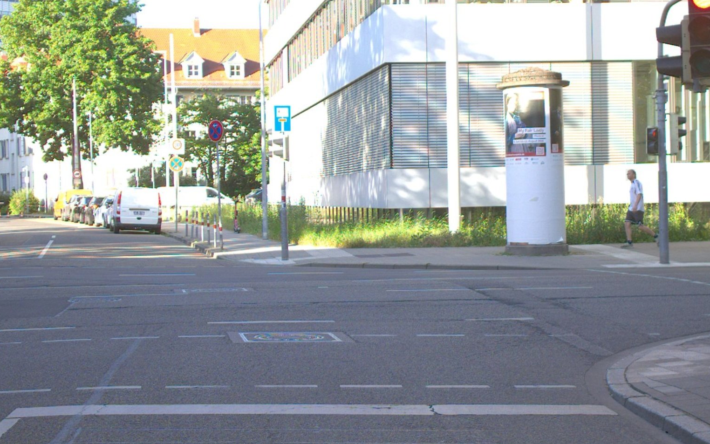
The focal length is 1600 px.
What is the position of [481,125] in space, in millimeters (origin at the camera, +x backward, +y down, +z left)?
(-47336, -2844, -3760)

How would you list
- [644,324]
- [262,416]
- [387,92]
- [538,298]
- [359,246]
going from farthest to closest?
[387,92] > [359,246] > [538,298] > [644,324] > [262,416]

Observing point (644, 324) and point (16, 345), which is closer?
point (16, 345)

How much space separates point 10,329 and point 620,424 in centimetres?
946

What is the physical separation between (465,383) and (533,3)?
35287mm

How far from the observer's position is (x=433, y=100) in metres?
47.1

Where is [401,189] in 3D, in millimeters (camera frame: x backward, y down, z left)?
(-46852, -935, -1379)

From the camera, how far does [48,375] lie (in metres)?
13.7

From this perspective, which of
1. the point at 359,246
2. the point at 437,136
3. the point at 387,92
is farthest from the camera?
the point at 387,92

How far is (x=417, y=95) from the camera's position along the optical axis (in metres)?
47.1

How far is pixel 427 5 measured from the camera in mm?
46939

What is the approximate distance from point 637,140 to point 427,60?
22.2ft

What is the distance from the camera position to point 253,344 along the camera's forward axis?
16.0 meters

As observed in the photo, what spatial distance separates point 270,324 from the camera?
18.4 metres

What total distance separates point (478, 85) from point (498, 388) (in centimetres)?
3495

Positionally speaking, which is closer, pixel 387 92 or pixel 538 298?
pixel 538 298

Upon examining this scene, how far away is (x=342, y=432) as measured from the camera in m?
10.5

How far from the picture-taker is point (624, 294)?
22.8m

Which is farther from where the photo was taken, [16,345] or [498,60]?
[498,60]

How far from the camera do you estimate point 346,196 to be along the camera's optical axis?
6084 centimetres

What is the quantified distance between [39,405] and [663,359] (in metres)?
5.98

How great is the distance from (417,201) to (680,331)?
2949 centimetres

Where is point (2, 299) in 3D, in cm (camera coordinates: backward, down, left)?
(-2383, 116, 527)
